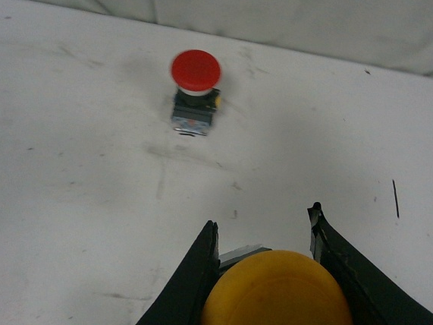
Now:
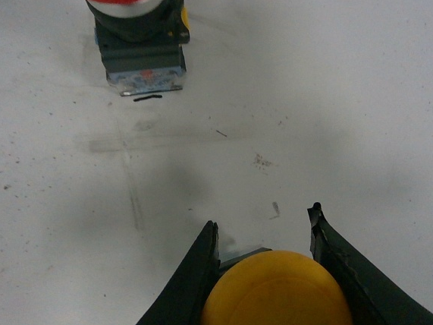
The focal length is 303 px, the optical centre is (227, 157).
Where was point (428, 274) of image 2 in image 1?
hidden
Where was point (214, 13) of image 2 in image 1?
[237, 103]
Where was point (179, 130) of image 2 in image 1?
[197, 156]
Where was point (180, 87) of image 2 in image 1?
[205, 134]
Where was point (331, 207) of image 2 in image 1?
[267, 224]
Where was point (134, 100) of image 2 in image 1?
[179, 133]
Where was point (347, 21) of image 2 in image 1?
[312, 128]
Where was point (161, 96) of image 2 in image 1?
[194, 136]
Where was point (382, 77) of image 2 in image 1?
[323, 164]
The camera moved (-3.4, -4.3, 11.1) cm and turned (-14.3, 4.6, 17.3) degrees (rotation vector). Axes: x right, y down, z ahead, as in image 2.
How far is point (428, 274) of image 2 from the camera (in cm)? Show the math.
Match in image 1: hidden, so can't triangulate
Depth ≈ 15.3 cm
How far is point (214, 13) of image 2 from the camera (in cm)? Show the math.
Match in image 1: (237, 103)
Lens distortion: small
Without the rotation = (237, 103) rotated by (14.3, -4.6, -17.3) degrees = (183, 24)
Disparity in x = 183 − 214 = -31 px
Pixels from centre = 183 − 227 = -44 px
Depth = (focal length × move right − pixels from centre × move ahead) / disparity = (303 × (-3.4) − (-44) × 11.1) / (-31) = (-1030.2 − (-488.4)) / (-31) = -541.8 / (-31) = 17.5 cm
